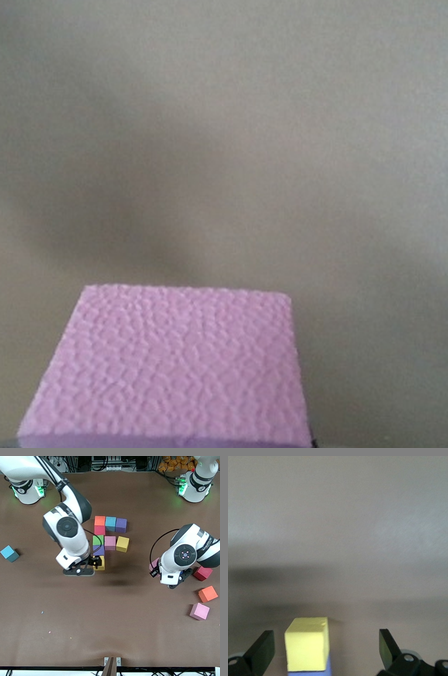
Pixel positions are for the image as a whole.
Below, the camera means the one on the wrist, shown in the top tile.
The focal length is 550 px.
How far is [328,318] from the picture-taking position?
0.275m

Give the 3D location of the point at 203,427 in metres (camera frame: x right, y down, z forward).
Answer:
(-0.004, 0.041, 0.110)

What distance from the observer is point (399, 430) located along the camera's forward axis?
0.291 m

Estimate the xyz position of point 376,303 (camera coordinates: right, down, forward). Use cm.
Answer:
(7.5, 3.9, 26.9)

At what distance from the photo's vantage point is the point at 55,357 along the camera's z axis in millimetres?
129

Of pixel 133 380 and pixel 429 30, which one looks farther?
pixel 429 30

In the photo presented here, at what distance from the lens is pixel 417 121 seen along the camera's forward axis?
0.787 feet

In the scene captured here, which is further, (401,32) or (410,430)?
(410,430)

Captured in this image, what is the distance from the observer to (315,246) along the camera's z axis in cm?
26.4

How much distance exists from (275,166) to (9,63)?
0.435 ft

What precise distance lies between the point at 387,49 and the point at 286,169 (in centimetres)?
6.7

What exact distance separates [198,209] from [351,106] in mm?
85

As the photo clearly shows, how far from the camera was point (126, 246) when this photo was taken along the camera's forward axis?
275mm

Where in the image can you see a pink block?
(169, 389)

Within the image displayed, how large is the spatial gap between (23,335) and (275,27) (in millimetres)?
208

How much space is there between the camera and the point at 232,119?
24.9 cm

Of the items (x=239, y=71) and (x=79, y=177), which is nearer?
(x=239, y=71)

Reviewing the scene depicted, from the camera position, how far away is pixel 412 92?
236 mm
